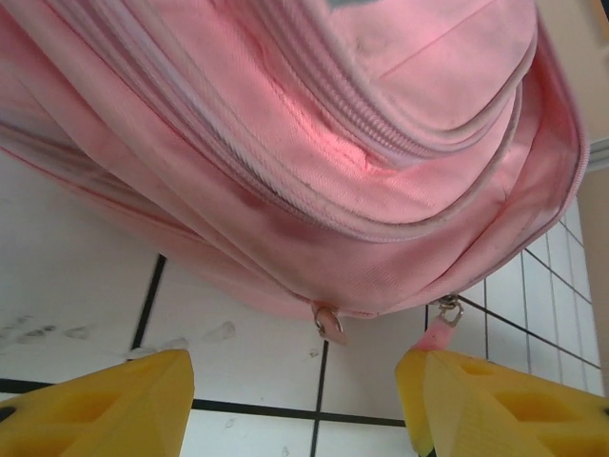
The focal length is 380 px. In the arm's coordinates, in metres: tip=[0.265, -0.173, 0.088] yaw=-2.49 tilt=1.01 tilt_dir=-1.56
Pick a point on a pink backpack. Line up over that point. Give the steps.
Pink backpack: pixel (352, 157)
Where the gripper would land: (170, 357)
Error right in the image ≈ 0.008 m
Error up in the image ≈ 0.057 m
Image right, in the arm's axes = (cos(yaw), sin(yaw)) = (cos(-2.49), sin(-2.49)) = (-0.795, -0.606)
Image up, in the arm's axes = (-sin(yaw), cos(yaw)) = (0.606, -0.795)
Move = error right × image right + error up × image up = 0.008 × (-0.795, -0.606) + 0.057 × (0.606, -0.795) = (0.028, -0.050) m
Goal = tip + move = (0.265, -0.173) + (0.028, -0.050) = (0.293, -0.223) m
Length of the move = √(0.028² + (-0.050)²) = 0.057 m
Lined up before the move (within 0.02 m)? 0.057 ≥ 0.02, so no
